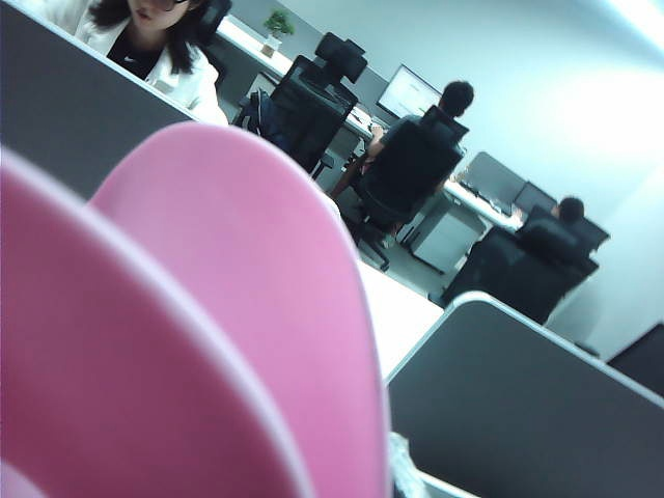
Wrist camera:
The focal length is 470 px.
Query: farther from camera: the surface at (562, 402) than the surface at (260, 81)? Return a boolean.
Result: False
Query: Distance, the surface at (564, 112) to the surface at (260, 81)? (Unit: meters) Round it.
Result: 2.7
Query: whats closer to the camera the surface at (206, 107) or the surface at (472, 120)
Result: surface at (206, 107)
